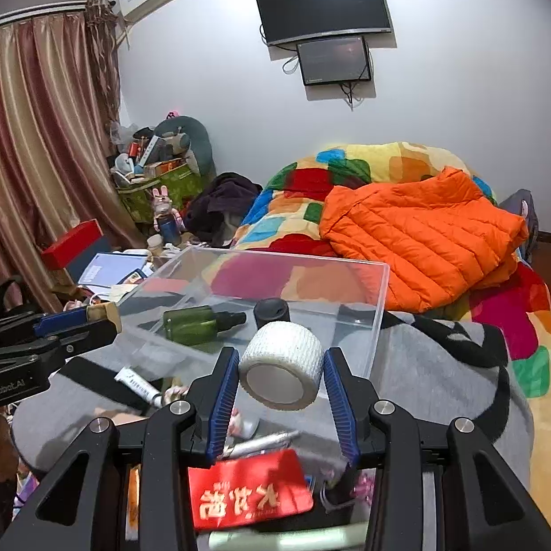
[request] If a banner gradually covered the image from the bottom up, which of the white tape roll or the red tea packet located at (243, 491) would be hidden first?
[reply] the red tea packet
[request] If the photo were read like a map with north at the top, which of the red tea packet located at (243, 491) or the white tape roll would be further south?
[reply] the red tea packet
[request] Is pulling the green bottle located at (196, 325) to the left in the photo a way to move it away from the white tape roll?
[reply] yes
[request] In 'the white tape roll is ___ the camera than the red tea packet located at (243, 491)', which phrase, farther from or closer to, would make the sentence right?
[reply] closer to
[request] In the picture, if the white tape roll slid a little to the right, would the sideways gap between the white tape roll and the green bottle located at (196, 325) widen?
[reply] yes
